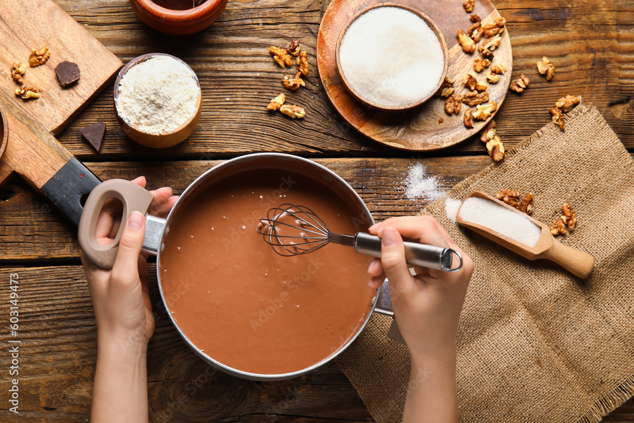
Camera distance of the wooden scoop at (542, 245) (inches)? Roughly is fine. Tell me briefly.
23 inches or so.
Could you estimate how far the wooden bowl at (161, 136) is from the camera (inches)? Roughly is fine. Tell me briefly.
Estimated at 22 inches.
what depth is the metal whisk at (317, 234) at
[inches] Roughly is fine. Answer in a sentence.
The depth is 21 inches.
